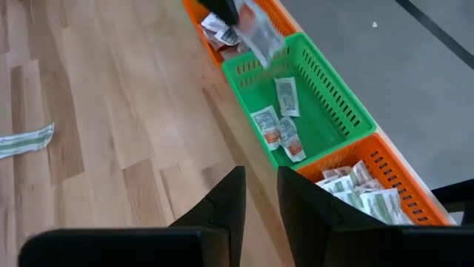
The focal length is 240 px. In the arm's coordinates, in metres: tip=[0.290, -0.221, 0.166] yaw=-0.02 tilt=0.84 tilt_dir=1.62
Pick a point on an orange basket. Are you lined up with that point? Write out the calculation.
Orange basket: at (371, 150)
Spot straight below the gripper: (264, 223)
Offset right in the image: about 0.113 m
Offset up in the image: about 0.063 m
Image right, in the arm's axes = (cos(yaw), sin(yaw)) = (cos(-0.02), sin(-0.02)) = (1.000, -0.020)
Image up, in the arm's axes = (-sin(yaw), cos(yaw)) = (0.020, 1.000)
Move = offset right * image right + offset up * image up = 0.113 * (1.000, -0.020) + 0.063 * (0.020, 1.000) = (0.114, 0.061) m
Target = tip + move = (0.290, -0.221) + (0.114, 0.061) = (0.404, -0.160) m
Distance to move = sqrt(0.114^2 + 0.061^2) = 0.129 m
Lined up (within 0.02 m)? 0.129 >= 0.02, so no
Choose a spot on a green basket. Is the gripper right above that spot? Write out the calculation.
Green basket: at (335, 122)
Spot straight below the gripper: (264, 223)
Offset right in the image: about 0.091 m
Offset up in the image: about 0.112 m
Image right, in the arm's axes = (cos(yaw), sin(yaw)) = (cos(-0.02), sin(-0.02)) = (1.000, -0.020)
Image up, in the arm's axes = (-sin(yaw), cos(yaw)) = (0.020, 1.000)
Move = offset right * image right + offset up * image up = 0.091 * (1.000, -0.020) + 0.112 * (0.020, 1.000) = (0.093, 0.110) m
Target = tip + move = (0.290, -0.221) + (0.093, 0.110) = (0.383, -0.111) m
Distance to move = sqrt(0.093^2 + 0.110^2) = 0.144 m
Lined up (within 0.02 m)? 0.144 >= 0.02, so no
